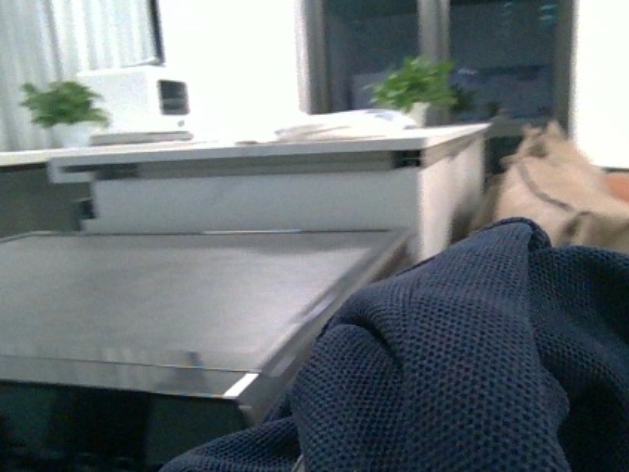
What's the spatial distance between the surface at [372, 439] and the surface at [423, 359]?
Options: 2.4 cm | 1.1 cm
1.1 cm
Find the depth of the surface at [396, 447].
Options: 6.6 cm | 10.4 cm
6.6 cm
Determine whether the surface at [423, 359] or the surface at [86, 445] is closer to the camera.
Options: the surface at [423, 359] | the surface at [86, 445]
the surface at [423, 359]
Camera-to-surface at [589, 402] range?
Options: 8.5 cm | 5.0 cm | 14.6 cm | 2.9 cm
8.5 cm
In this picture, how far from the camera is the surface at [186, 314]?
Options: 45.8 cm | 15.3 cm | 26.5 cm | 79.2 cm
45.8 cm
Now find how far the surface at [86, 445] is from the surface at [186, 314].
Options: 14.4 cm | 23.6 cm
14.4 cm
